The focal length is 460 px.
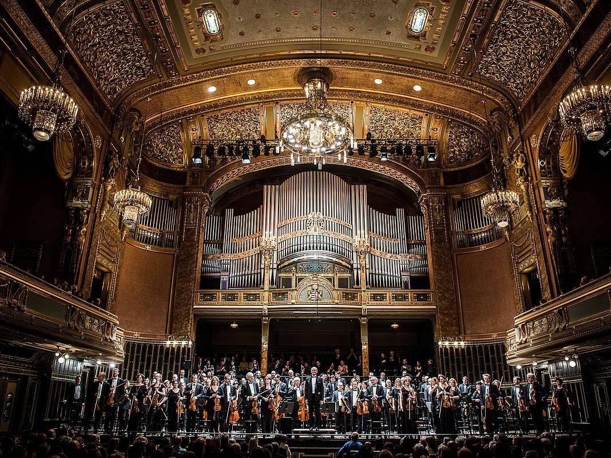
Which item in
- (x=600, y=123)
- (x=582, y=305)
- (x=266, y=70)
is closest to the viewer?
(x=600, y=123)

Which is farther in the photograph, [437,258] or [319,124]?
[437,258]

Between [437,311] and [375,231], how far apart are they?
3.44 metres

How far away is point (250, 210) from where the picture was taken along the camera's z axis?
16817 millimetres

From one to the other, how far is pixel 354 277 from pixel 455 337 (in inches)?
137

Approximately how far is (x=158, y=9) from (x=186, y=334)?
28.4 feet

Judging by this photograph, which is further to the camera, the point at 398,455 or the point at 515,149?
the point at 515,149

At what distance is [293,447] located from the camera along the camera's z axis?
7.46 m

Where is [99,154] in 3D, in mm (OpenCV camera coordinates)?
(-5105, -1846, 11520)

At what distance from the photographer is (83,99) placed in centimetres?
1081

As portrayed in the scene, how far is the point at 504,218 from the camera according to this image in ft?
35.0

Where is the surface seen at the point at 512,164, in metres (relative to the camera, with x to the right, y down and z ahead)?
(5.46, -1.71, 12.23)

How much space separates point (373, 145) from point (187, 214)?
6363 mm

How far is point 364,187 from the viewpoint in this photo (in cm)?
1645

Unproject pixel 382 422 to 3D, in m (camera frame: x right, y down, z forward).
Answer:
(1.76, 4.42, 10.60)

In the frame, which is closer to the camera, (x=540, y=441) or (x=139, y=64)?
(x=540, y=441)

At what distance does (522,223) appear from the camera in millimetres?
11877

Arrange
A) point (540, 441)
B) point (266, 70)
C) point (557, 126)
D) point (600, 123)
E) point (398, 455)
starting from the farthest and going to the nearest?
point (266, 70)
point (557, 126)
point (600, 123)
point (540, 441)
point (398, 455)

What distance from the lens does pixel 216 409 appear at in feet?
32.2

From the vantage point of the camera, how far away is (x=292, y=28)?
38.0 ft

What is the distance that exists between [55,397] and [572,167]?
40.5 feet

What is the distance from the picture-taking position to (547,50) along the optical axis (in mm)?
10502

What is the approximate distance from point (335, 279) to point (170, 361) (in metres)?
5.44
